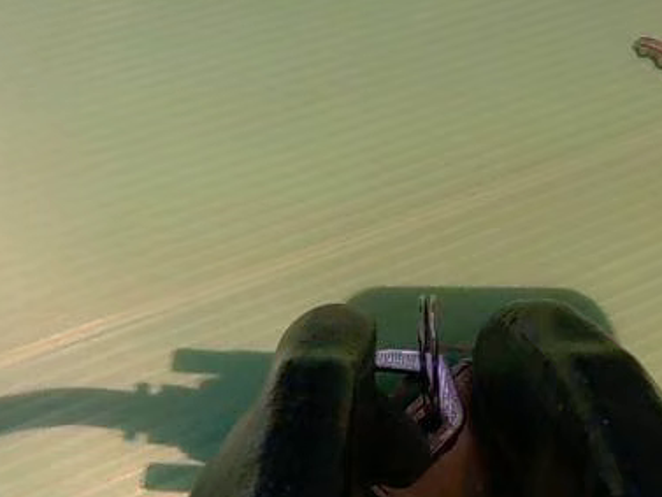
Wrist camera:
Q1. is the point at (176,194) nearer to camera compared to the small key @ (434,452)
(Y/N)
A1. N

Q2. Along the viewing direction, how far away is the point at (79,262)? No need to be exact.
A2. 122 millimetres

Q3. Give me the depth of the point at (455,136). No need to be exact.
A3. 133 millimetres

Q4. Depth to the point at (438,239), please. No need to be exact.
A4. 122 millimetres

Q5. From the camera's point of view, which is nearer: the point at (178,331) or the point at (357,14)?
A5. the point at (178,331)

